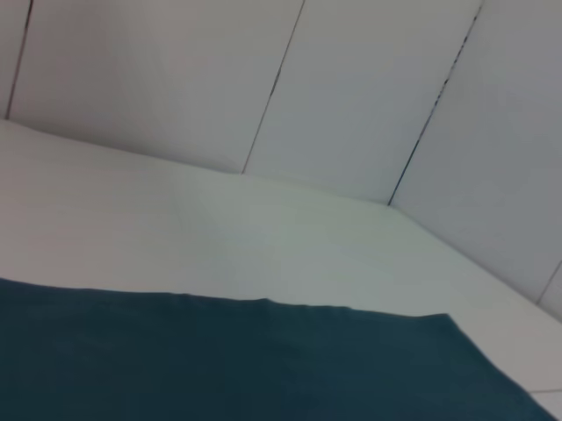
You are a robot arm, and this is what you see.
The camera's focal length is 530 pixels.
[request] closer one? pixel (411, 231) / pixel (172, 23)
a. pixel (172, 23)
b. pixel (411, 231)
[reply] a. pixel (172, 23)
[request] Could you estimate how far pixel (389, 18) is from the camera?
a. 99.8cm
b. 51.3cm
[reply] a. 99.8cm
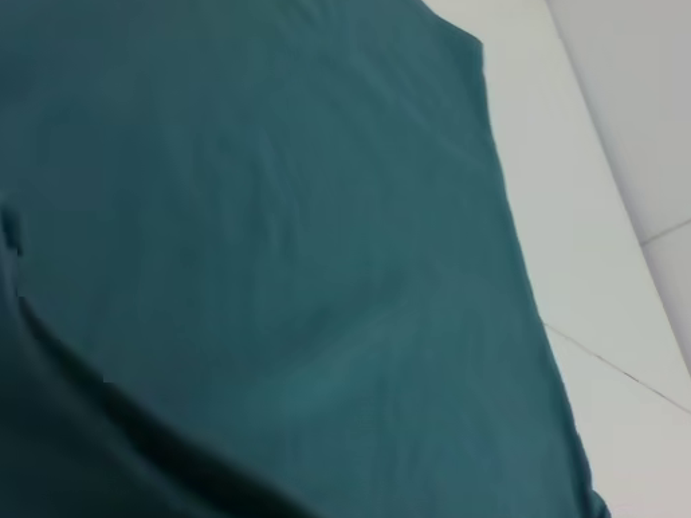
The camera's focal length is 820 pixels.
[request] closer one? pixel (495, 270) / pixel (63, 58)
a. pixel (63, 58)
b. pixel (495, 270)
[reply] a. pixel (63, 58)
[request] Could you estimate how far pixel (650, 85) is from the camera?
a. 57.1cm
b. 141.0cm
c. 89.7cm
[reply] c. 89.7cm
